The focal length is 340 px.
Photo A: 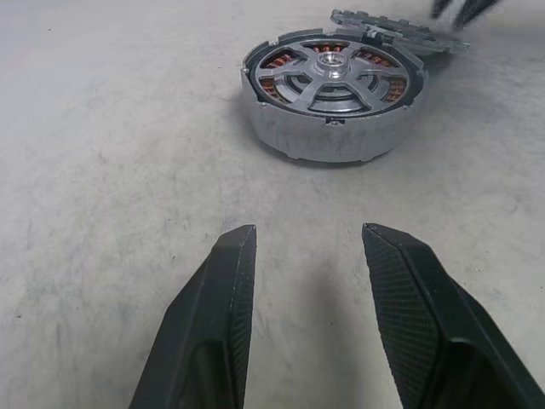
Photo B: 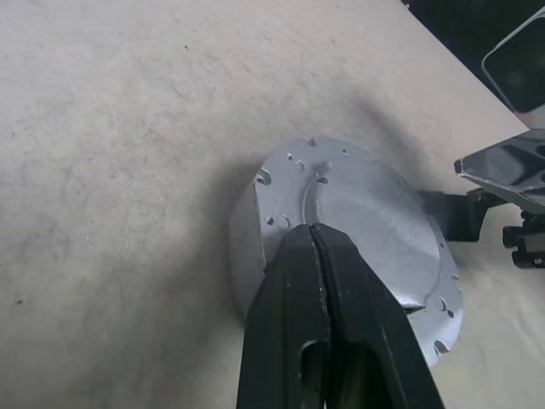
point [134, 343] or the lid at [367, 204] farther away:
lid at [367, 204]
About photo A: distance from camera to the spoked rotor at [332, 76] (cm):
16.0
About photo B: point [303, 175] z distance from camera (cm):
12.3
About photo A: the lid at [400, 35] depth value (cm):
18.6
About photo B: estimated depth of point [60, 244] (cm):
9.9
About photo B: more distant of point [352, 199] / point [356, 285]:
point [352, 199]
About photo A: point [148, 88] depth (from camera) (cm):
21.2
